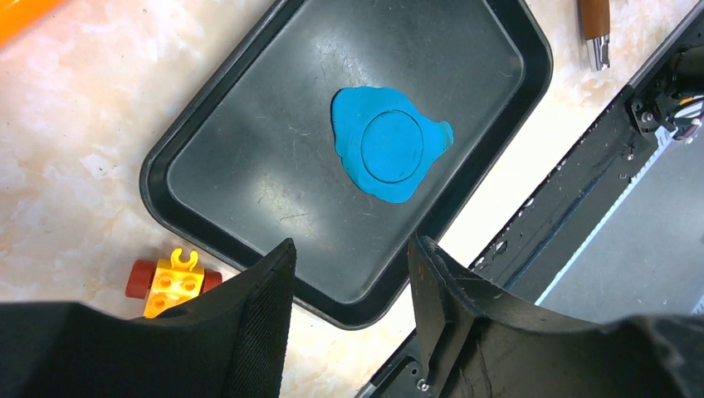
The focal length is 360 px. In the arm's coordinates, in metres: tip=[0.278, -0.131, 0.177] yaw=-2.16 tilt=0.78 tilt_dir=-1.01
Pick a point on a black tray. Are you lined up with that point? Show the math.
Black tray: pixel (245, 184)
Spot straight below the gripper: (284, 190)
Offset right in the picture ~ -0.031 m
Offset up in the picture ~ 0.006 m
Picture right, in the arm's axes = (cos(yaw), sin(yaw)) = (cos(-2.16), sin(-2.16)) = (-0.556, -0.831)
Picture up, in the arm's axes = (-sin(yaw), cos(yaw)) = (0.831, -0.556)
Move = offset right * picture right + offset up * picture up = -0.031 * (-0.556, -0.831) + 0.006 * (0.831, -0.556) = (0.022, 0.022) m
Target = tip + move = (0.278, -0.131) + (0.022, 0.022) = (0.300, -0.109) m
Distance to move = sqrt(0.022**2 + 0.022**2) = 0.031 m
Lined up (within 0.02 m)? 0.031 >= 0.02, so no
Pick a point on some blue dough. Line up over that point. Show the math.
Blue dough: pixel (392, 143)
Spot straight below the gripper: (284, 190)
Offset right in the picture ~ 0.098 m
Offset up in the picture ~ 0.038 m
Picture right, in the arm's axes = (cos(yaw), sin(yaw)) = (cos(-2.16), sin(-2.16)) = (-0.556, -0.831)
Picture up, in the arm's axes = (-sin(yaw), cos(yaw)) = (0.831, -0.556)
Move = offset right * picture right + offset up * picture up = 0.098 * (-0.556, -0.831) + 0.038 * (0.831, -0.556) = (-0.023, -0.103) m
Target = tip + move = (0.278, -0.131) + (-0.023, -0.103) = (0.255, -0.234) m
Distance to move = sqrt((-0.023)**2 + (-0.103)**2) = 0.106 m
Lined up to begin with (within 0.02 m)? 0.106 >= 0.02, so no
